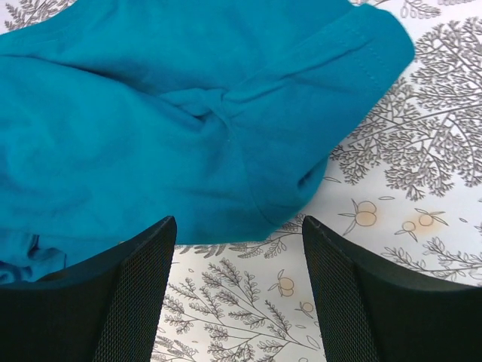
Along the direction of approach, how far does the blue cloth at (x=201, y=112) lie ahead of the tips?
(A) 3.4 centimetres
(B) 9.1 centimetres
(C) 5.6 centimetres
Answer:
(C) 5.6 centimetres
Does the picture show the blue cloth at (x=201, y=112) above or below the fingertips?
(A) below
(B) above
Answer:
(B) above
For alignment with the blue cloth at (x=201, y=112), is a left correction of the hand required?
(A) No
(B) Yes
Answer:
(B) Yes
